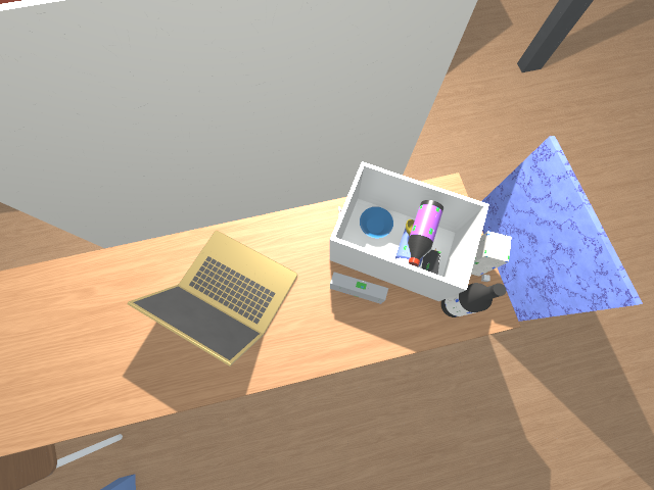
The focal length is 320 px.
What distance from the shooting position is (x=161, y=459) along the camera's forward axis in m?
1.678

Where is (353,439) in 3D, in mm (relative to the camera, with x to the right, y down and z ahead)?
(137, 1021, 1703)

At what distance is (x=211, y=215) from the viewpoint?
1756 mm

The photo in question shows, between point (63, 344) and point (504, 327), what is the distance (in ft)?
4.539

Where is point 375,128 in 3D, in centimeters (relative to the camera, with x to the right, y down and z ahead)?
(20.3, -48.8, 135.5)

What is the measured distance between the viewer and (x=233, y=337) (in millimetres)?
923

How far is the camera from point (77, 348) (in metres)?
1.011

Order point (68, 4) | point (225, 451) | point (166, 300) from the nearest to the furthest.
point (68, 4) < point (166, 300) < point (225, 451)

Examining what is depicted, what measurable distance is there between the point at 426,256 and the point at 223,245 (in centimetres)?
66.6

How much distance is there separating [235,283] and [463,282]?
688 mm

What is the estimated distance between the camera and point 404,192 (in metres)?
1.002

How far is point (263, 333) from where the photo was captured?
1.011 meters

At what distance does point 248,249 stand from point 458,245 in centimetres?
68.1

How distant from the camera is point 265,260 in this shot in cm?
108.1

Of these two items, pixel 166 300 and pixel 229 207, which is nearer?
pixel 166 300

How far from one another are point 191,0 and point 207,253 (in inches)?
27.14

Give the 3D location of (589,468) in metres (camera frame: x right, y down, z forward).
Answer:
(1.340, 1.141, 1.659)

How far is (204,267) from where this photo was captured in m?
1.074

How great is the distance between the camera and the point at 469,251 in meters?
0.892

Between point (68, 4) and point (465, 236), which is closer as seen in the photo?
point (68, 4)

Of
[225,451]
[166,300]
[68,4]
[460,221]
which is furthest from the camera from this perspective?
[225,451]

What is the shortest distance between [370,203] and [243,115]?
53.3 centimetres
